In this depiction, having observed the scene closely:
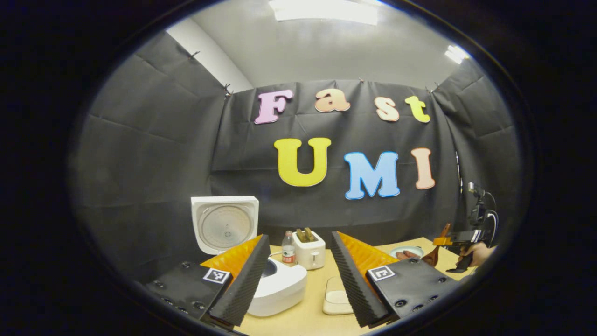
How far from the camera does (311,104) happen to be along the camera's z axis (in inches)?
39.86

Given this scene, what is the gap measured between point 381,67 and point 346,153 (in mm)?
2459

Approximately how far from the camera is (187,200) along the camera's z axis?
0.748 m

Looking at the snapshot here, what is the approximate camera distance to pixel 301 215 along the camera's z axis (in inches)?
34.23

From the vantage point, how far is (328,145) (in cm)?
92.4

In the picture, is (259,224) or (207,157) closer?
(259,224)

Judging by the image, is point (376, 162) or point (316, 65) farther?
point (316, 65)

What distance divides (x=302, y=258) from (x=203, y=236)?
426mm

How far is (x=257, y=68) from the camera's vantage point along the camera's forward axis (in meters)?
2.310

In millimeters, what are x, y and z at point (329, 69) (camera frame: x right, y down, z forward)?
(593, -2143, 2174)

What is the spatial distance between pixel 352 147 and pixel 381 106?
0.484 m

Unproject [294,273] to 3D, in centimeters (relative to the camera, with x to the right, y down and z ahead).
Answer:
(-1.2, 34.1, 33.1)

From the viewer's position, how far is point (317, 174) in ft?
2.940

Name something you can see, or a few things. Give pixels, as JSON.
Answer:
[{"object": "white rice cooker", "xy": [282, 289]}]

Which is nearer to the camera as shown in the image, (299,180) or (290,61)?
(299,180)

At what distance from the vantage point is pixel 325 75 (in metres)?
2.381

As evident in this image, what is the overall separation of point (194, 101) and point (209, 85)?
273mm

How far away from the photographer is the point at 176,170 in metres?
0.681
